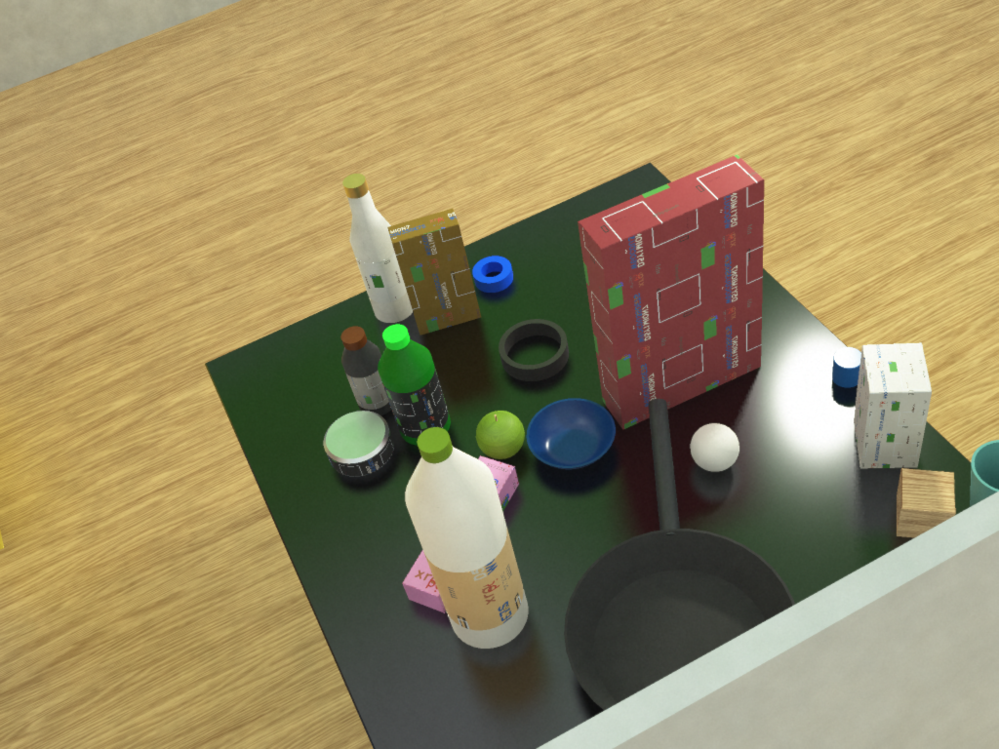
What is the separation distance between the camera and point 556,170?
9.058ft

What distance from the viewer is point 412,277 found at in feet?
4.879

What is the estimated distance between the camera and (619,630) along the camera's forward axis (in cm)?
120.9

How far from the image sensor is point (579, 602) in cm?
120.3

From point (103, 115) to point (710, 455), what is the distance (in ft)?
8.394

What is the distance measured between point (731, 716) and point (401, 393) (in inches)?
31.24

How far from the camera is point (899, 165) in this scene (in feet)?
8.441

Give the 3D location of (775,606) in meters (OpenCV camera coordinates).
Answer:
(0.289, 0.243, 1.177)

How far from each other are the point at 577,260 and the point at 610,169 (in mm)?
1174

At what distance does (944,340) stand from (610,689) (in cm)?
134.7

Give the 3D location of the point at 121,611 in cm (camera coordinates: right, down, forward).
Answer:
(-70.2, 44.1, 208.8)

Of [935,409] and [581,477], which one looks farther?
[935,409]

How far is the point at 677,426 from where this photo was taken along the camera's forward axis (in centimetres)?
138.6

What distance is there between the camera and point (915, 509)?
119.3cm

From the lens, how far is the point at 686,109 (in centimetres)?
284.1

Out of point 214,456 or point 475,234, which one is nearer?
point 214,456

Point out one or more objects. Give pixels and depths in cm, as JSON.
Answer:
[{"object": "pan", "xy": [663, 595], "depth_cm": 122.9}]

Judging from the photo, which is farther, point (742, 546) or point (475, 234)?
point (475, 234)
